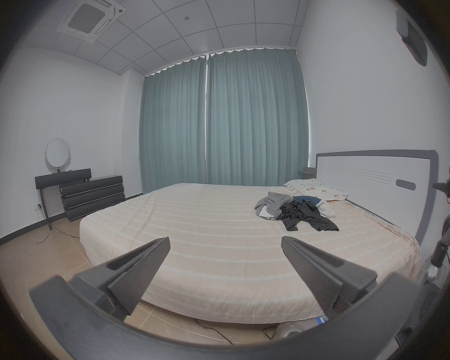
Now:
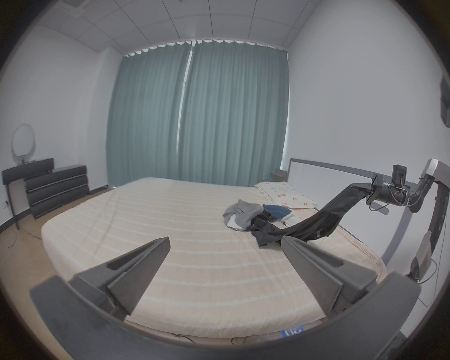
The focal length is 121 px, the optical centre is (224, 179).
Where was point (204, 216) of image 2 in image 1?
[236, 209]
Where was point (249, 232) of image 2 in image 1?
[281, 220]
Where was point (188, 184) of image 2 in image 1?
[219, 186]
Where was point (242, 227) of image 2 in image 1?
[274, 215]
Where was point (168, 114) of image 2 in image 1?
[194, 124]
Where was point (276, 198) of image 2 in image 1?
[305, 192]
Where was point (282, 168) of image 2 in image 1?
[309, 165]
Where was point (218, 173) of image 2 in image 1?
[247, 175]
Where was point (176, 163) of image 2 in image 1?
[206, 169]
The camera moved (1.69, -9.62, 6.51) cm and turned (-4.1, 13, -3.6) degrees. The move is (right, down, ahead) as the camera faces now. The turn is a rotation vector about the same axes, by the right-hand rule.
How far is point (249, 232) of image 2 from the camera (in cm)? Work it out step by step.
Same point in image 1: (281, 220)
Lens distortion: too large to triangulate
Depth ≈ 65.5 cm
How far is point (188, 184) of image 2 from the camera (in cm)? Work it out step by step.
Same point in image 1: (219, 186)
Lens distortion: small
Corrected for the turn = (219, 186) rotated by (4.1, -13, 3.6) degrees = (191, 176)
Shift in y = 176 - 184 = -8 px, too small to triangulate
Depth ≈ 146.8 cm
